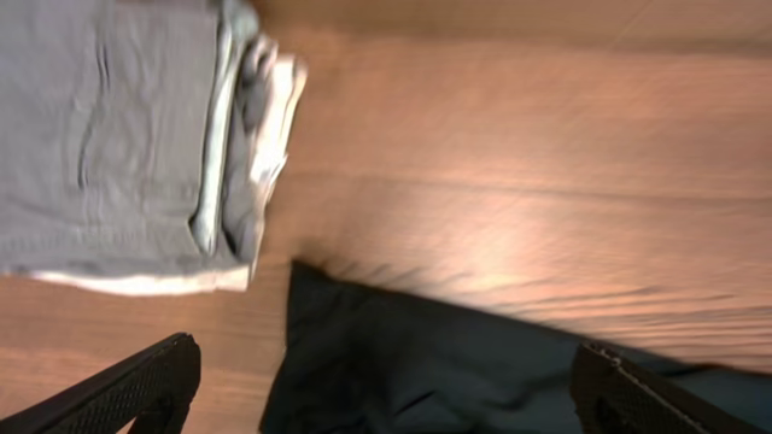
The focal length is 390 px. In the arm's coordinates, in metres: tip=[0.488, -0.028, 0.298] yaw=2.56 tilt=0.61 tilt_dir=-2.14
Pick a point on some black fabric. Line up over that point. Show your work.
Black fabric: at (405, 363)
Going straight down, the gripper lands at: (387, 297)
Gap right in the image ≈ 0.018 m
Gap up in the image ≈ -0.064 m
Image right, in the arm's axes = (cos(yaw), sin(yaw)) = (cos(2.56), sin(2.56)) = (-0.836, 0.549)
Image up, in the arm's axes = (-sin(yaw), cos(yaw)) = (-0.549, -0.836)
Move = gap right × image right + gap up × image up = 0.018 × (-0.836, 0.549) + (-0.064) × (-0.549, -0.836) = (0.020, 0.063) m
Target = tip + move = (0.488, -0.028) + (0.020, 0.063) = (0.508, 0.035) m
Distance to move = √(0.020² + 0.063²) = 0.066 m
Lined up before the move (within 0.02 m)? 0.066 ≥ 0.02, so no
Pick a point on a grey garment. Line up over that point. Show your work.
Grey garment: at (109, 62)
Going straight down, the gripper lands at: (387, 297)
Gap right in the image ≈ -0.218 m
Gap up in the image ≈ 0.182 m
Image right, in the arm's axes = (cos(yaw), sin(yaw)) = (cos(2.56), sin(2.56)) = (-0.836, 0.549)
Image up, in the arm's axes = (-sin(yaw), cos(yaw)) = (-0.549, -0.836)
Move = gap right × image right + gap up × image up = -0.218 × (-0.836, 0.549) + 0.182 × (-0.549, -0.836) = (0.082, -0.272) m
Target = tip + move = (0.488, -0.028) + (0.082, -0.272) = (0.570, -0.300) m
Distance to move = √(0.082² + (-0.272)²) = 0.284 m
Lined up before the move (within 0.02 m)? 0.284 ≥ 0.02, so no
